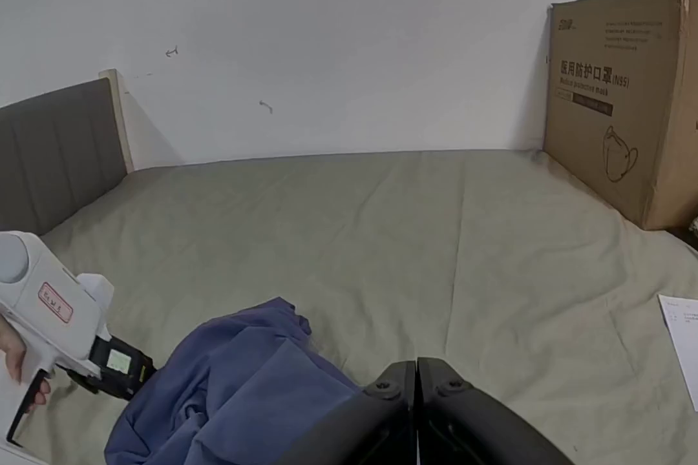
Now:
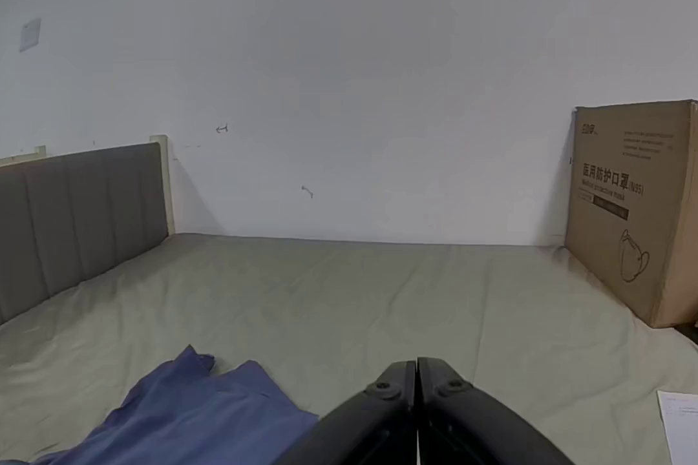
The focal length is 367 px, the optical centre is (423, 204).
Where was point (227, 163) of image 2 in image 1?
[180, 88]
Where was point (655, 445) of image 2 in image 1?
[663, 355]
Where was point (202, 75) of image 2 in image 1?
[147, 0]
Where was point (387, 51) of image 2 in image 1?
out of view
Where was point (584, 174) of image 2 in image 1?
[562, 71]
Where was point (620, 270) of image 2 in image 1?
[605, 170]
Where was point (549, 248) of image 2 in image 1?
[526, 152]
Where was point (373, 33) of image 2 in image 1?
out of view
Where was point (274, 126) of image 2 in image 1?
[226, 41]
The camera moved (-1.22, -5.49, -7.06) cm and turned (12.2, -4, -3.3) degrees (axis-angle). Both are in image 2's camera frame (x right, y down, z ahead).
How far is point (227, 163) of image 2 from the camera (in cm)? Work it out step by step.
Same point in image 1: (180, 88)
Lens distortion: too large to triangulate
Depth ≈ 121.3 cm
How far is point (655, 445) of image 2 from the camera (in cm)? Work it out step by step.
Same point in image 1: (663, 355)
Lens distortion: too large to triangulate
Depth ≈ 36.6 cm
